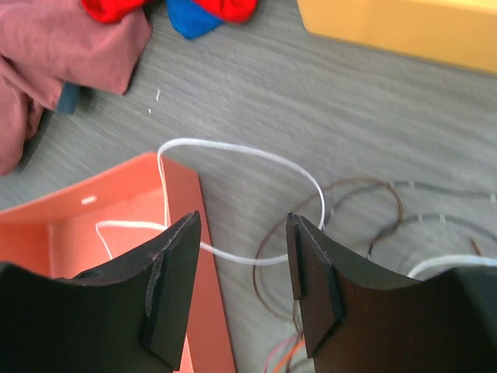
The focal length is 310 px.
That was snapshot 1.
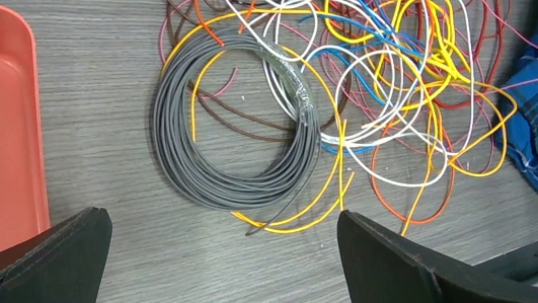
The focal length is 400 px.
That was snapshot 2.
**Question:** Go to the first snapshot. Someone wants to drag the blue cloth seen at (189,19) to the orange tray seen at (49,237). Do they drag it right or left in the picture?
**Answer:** Left

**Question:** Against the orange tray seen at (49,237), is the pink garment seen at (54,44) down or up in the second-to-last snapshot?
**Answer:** Up

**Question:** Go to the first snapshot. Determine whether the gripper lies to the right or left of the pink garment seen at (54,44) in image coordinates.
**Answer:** Right

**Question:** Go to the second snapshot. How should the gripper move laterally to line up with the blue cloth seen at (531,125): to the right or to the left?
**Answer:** Right

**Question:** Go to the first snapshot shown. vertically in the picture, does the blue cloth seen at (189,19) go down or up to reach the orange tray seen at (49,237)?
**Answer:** Down

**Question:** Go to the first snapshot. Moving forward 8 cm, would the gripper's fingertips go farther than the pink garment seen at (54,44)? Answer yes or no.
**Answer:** No

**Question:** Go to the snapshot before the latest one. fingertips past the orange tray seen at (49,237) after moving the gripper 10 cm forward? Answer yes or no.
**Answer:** Yes

